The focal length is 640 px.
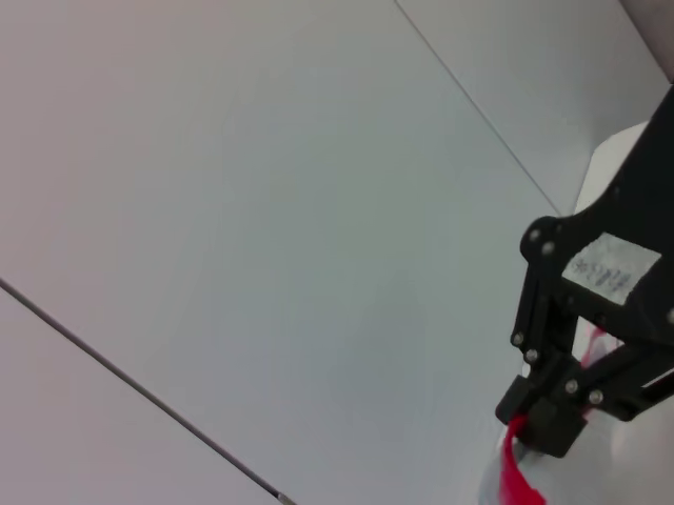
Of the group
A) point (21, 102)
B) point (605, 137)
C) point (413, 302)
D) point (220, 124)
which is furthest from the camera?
point (605, 137)

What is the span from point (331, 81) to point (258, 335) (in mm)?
197

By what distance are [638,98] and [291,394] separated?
0.630m

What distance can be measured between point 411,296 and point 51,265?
25.6 centimetres

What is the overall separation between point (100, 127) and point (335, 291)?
0.179 m

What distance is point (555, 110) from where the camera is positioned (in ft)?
2.175

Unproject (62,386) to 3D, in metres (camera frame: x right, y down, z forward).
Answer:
(-0.130, 0.064, 0.315)

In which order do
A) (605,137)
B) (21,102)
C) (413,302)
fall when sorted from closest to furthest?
(21,102) → (413,302) → (605,137)

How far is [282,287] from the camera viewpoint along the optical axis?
1.334 ft

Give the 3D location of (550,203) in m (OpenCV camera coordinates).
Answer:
(0.214, -0.051, 0.628)

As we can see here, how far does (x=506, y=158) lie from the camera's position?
593mm

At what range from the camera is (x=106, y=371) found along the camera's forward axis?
329mm

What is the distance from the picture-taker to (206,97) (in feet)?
1.299

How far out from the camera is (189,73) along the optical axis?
39.1 centimetres

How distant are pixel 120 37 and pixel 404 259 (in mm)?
245

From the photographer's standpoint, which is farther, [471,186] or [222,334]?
[471,186]

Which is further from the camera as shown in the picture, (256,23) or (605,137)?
(605,137)

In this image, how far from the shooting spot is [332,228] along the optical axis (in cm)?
44.2

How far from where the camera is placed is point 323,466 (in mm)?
401

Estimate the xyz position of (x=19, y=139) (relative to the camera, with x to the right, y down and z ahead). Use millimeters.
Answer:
(-155, -58, 323)

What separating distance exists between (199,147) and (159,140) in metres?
0.025

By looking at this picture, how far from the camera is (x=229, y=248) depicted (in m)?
0.386

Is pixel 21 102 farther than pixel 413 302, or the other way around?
pixel 413 302
